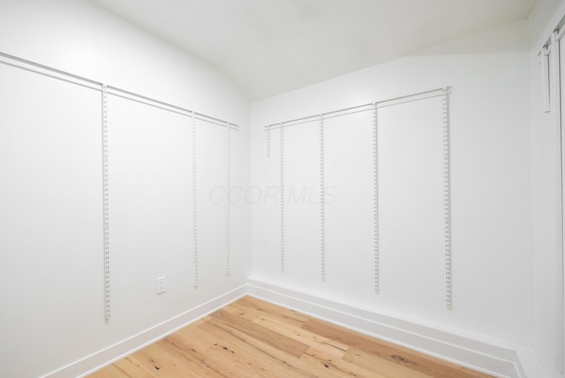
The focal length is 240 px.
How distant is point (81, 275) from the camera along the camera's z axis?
1.40 m

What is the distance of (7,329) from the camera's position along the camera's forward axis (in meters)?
1.14

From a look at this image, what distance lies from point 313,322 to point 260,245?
0.98 metres

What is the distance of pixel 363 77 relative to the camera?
6.83 ft

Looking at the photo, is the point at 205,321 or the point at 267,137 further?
the point at 267,137

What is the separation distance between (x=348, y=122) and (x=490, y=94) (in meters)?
0.93

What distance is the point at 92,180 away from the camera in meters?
1.47

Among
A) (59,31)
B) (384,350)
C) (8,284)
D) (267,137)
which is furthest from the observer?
(267,137)

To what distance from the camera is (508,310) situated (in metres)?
1.55

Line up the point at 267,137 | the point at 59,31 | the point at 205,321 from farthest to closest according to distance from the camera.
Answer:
1. the point at 267,137
2. the point at 205,321
3. the point at 59,31

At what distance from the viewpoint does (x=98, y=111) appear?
151 cm

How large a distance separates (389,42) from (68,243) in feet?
8.43

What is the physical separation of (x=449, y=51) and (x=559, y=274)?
4.92 ft

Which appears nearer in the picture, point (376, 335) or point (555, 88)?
point (555, 88)

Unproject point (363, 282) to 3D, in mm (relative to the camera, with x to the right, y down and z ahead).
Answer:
(690, 808, 2048)

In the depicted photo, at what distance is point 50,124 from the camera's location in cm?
131

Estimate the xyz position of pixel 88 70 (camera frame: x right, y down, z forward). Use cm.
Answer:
(-124, -75, 147)

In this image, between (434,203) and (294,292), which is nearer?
(434,203)

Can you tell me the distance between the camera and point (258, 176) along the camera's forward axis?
8.83 feet

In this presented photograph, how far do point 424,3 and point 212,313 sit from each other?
2.86 metres

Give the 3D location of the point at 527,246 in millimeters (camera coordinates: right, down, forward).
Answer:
(1503, 358, 1520)

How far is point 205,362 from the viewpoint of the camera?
1.53 metres

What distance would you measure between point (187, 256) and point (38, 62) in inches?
62.5
